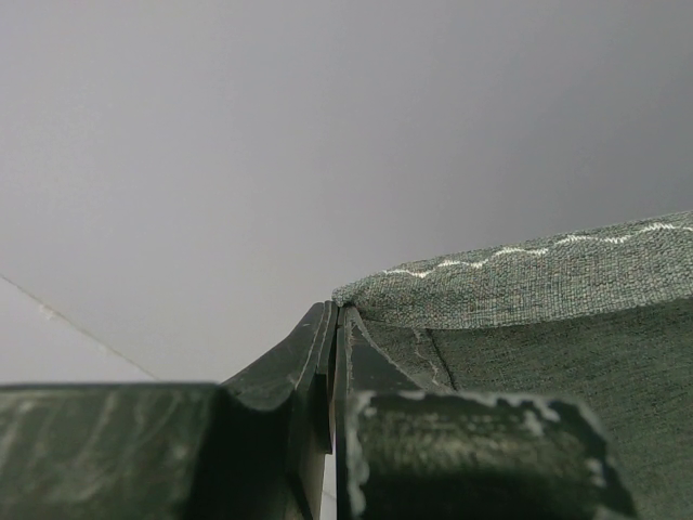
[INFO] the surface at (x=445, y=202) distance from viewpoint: 30 centimeters
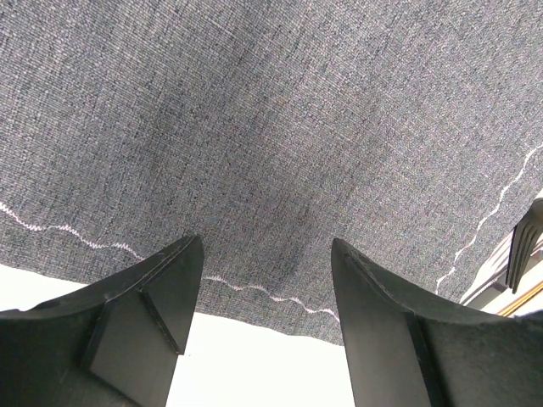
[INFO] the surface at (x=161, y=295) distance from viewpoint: 10 centimeters
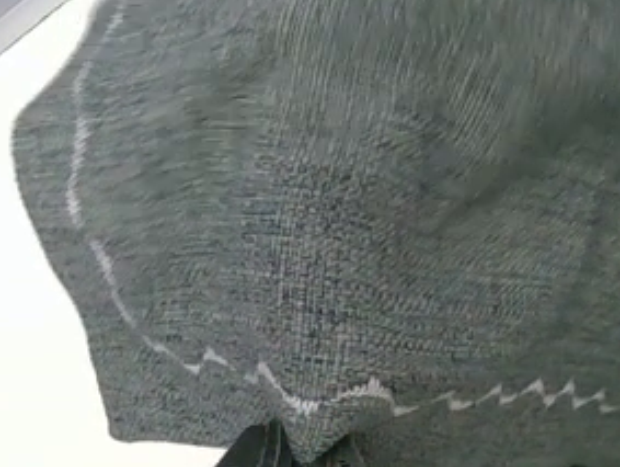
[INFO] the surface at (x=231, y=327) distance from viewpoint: 13 centimeters
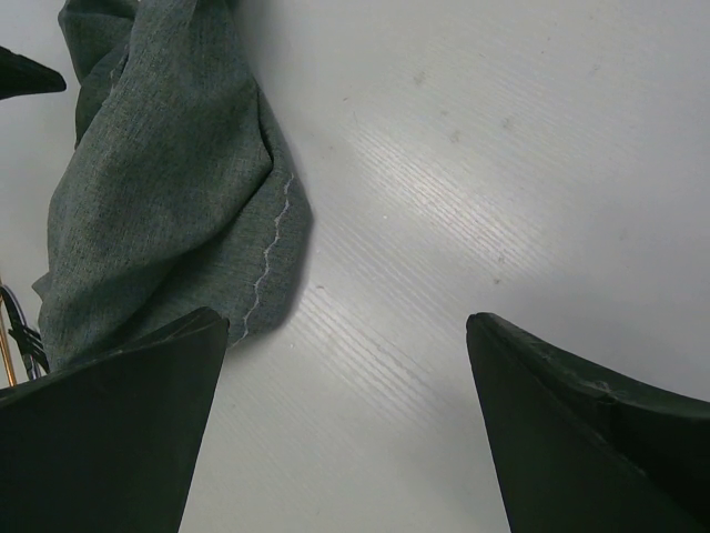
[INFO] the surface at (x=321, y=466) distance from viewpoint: 29 centimeters
